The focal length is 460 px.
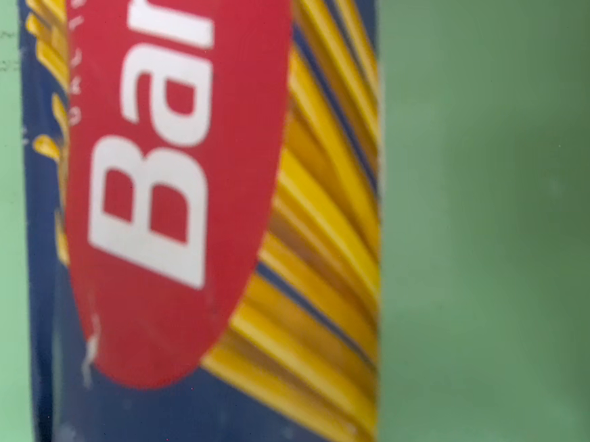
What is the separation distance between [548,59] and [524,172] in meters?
0.03

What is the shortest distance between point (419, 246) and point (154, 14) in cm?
7.8

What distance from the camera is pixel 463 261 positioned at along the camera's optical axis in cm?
11.3

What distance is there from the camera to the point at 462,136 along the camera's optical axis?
114 millimetres

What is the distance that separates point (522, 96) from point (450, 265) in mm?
39

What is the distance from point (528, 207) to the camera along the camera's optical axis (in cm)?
11.5

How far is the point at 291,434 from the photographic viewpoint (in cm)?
5.8

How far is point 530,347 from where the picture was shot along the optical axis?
113 millimetres

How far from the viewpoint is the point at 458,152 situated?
0.374ft

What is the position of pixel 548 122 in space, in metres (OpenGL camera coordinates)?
(0.053, 0.021, -0.116)

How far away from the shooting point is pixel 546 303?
0.11 metres

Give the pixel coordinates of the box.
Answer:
(196, 96)

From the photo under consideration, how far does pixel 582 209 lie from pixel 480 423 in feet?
0.16

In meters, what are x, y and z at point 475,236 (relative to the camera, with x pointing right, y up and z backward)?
(0.037, -0.003, -0.113)

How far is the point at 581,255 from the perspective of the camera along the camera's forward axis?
0.376 feet
